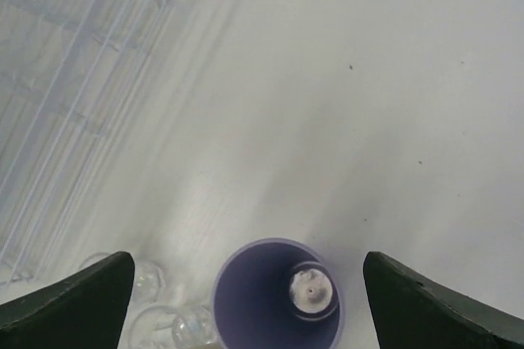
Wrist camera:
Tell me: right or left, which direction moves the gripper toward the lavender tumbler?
right

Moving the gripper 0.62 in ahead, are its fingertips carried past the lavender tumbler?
no

